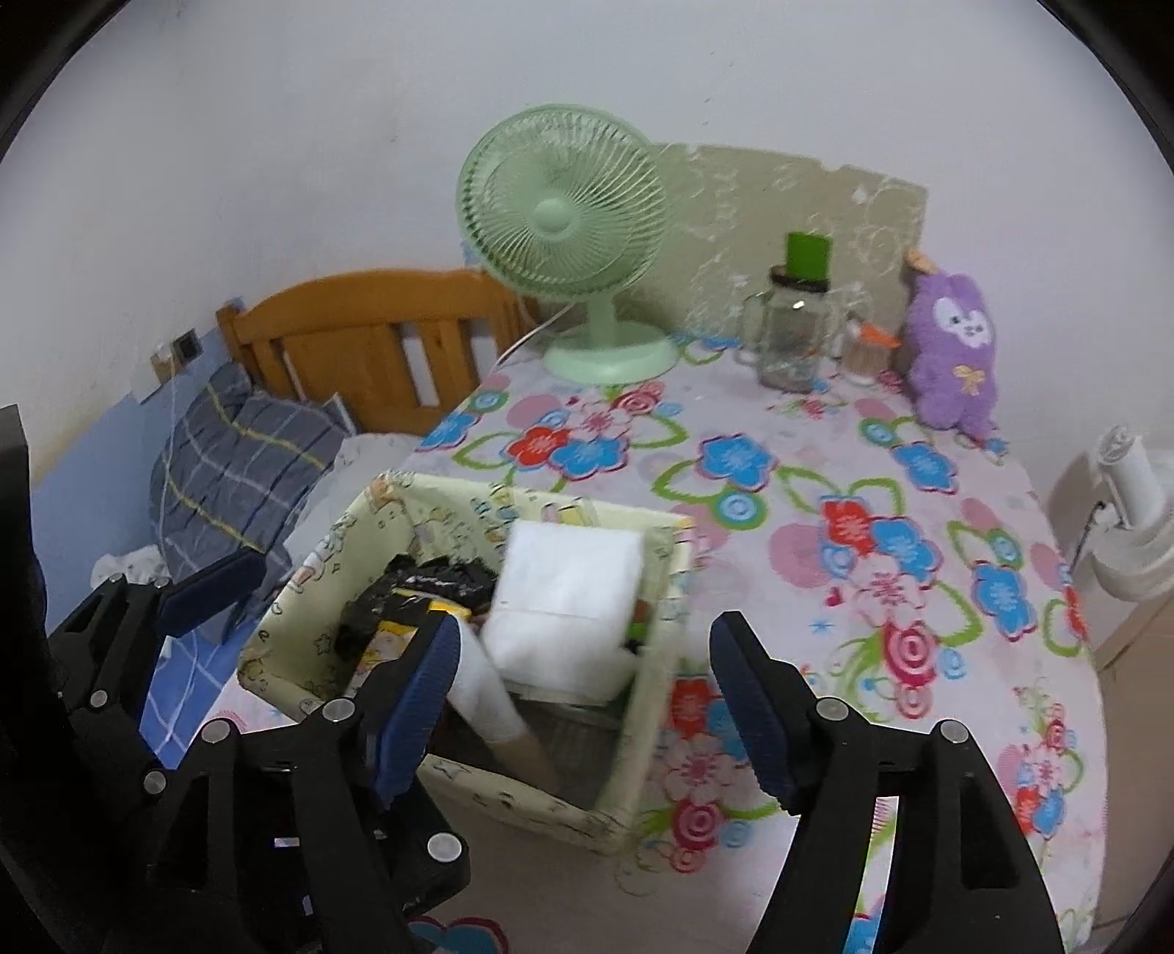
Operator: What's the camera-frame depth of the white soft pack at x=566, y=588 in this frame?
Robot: 20.3 cm
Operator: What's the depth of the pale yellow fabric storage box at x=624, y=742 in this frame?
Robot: 14.6 cm
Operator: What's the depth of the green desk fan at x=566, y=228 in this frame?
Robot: 36.4 cm
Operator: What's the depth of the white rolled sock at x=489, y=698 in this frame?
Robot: 18.0 cm
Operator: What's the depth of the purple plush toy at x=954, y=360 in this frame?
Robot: 38.2 cm
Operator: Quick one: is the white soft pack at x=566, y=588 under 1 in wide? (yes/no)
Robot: no
